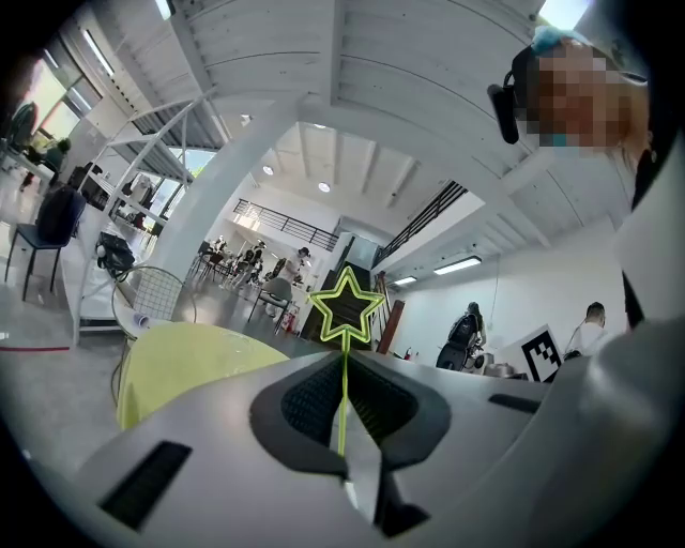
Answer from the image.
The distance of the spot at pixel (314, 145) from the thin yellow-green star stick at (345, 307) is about 605.2 centimeters.
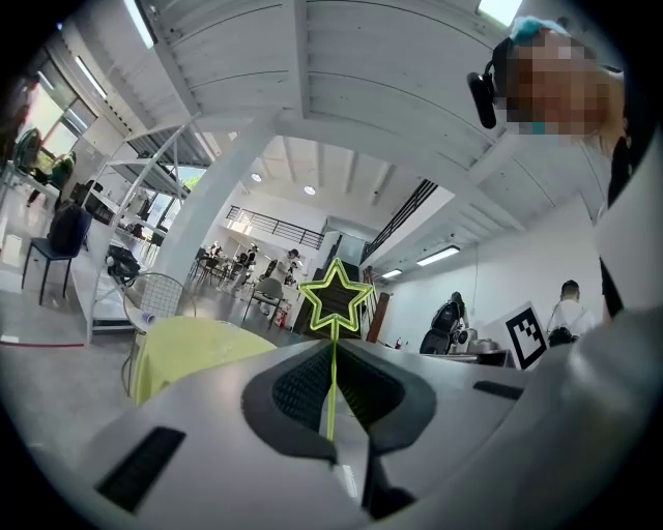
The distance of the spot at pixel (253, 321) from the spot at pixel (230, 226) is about 607.7 centimeters.
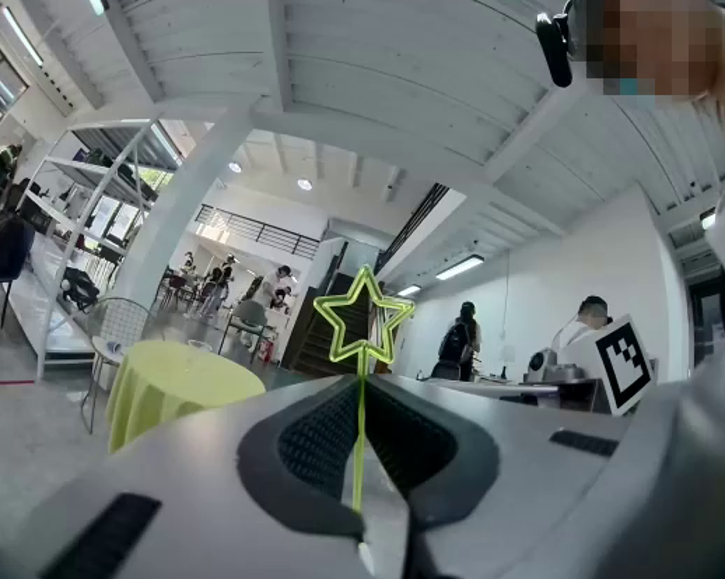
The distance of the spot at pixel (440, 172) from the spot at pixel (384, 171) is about 537.5 centimeters.
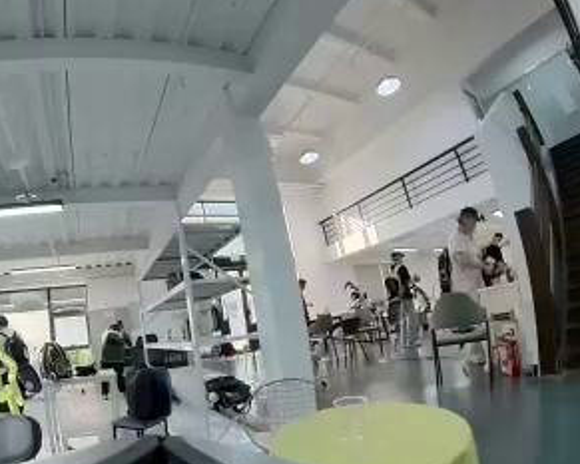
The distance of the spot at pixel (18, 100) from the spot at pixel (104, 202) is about 152.3 centimeters.
